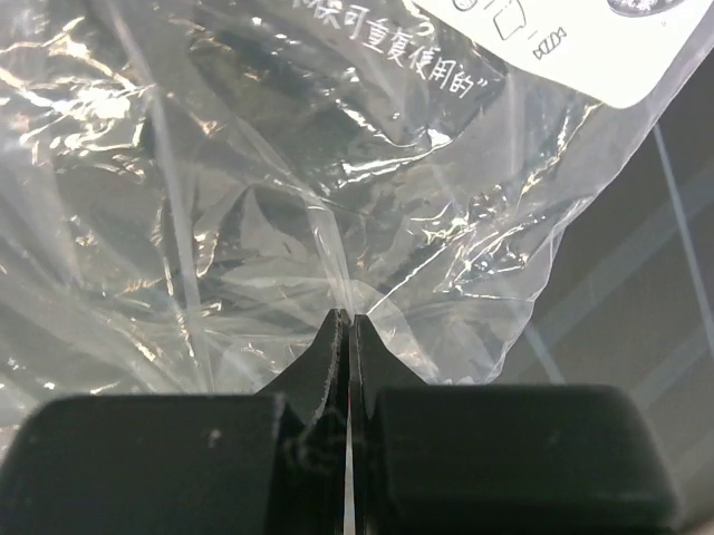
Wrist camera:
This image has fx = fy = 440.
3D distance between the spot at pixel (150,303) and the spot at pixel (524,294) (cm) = 16.7
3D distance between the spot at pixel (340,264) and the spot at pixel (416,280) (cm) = 3.5
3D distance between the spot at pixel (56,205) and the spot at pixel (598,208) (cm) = 23.2
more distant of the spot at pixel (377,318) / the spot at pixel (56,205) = spot at pixel (377,318)
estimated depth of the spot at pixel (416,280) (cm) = 19.0
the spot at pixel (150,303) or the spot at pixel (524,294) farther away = spot at pixel (524,294)
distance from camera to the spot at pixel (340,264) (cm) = 17.9
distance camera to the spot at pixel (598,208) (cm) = 21.5
